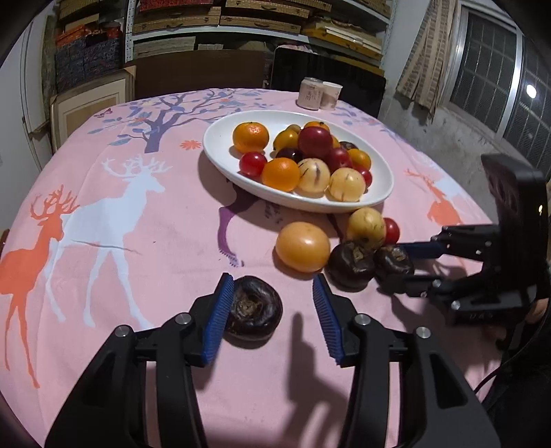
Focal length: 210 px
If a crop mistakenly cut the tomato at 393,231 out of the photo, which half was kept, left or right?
Left
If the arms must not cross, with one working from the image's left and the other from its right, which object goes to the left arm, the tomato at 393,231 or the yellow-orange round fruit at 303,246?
The yellow-orange round fruit
